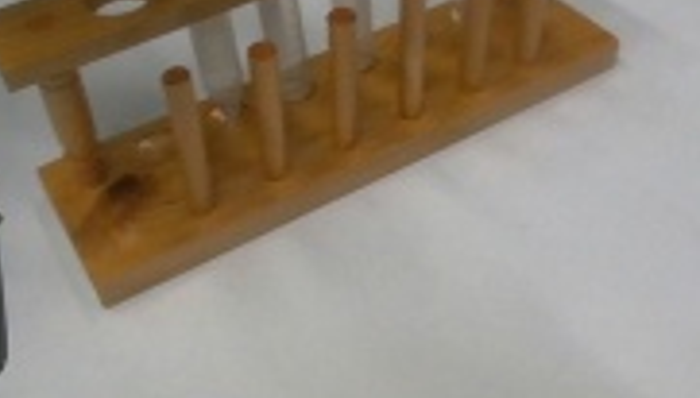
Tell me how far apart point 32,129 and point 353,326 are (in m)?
0.175

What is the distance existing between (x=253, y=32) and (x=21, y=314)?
17.8cm

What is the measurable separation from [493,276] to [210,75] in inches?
4.97

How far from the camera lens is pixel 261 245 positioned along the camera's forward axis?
12.15 inches

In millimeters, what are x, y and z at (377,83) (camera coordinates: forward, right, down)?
(348, 11, -48)

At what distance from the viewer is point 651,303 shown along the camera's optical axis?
0.285 metres

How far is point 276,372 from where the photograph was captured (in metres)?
0.270

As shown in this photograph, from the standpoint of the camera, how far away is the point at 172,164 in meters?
0.319

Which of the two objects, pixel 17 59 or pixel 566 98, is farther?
pixel 566 98

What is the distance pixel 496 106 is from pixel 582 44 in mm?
53

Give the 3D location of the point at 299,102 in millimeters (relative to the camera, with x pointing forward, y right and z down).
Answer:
(341, -21, -40)

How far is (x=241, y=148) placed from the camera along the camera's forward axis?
0.324m

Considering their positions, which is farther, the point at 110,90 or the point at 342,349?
the point at 110,90

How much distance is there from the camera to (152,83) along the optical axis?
1.246 ft

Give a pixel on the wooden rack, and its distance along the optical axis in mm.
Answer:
(280, 113), 289 mm

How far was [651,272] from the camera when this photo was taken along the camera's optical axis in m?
0.293

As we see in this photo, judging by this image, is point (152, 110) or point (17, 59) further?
point (152, 110)

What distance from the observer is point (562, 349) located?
0.273m
